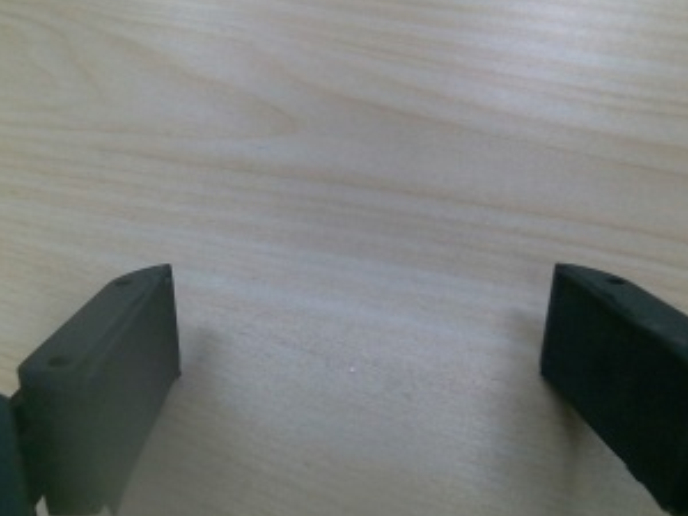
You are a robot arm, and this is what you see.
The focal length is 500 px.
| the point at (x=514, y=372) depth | 10.8 cm |
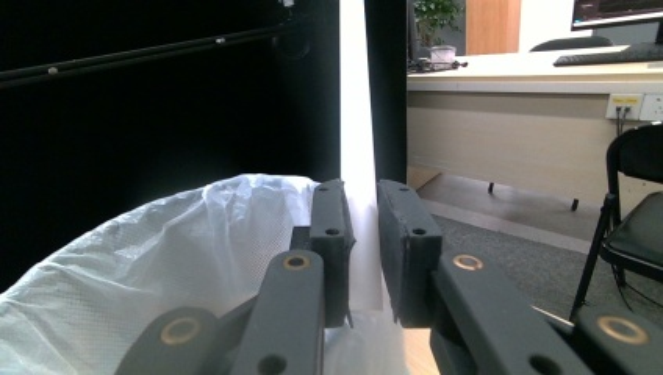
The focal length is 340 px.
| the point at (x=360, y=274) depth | 9.4 cm |
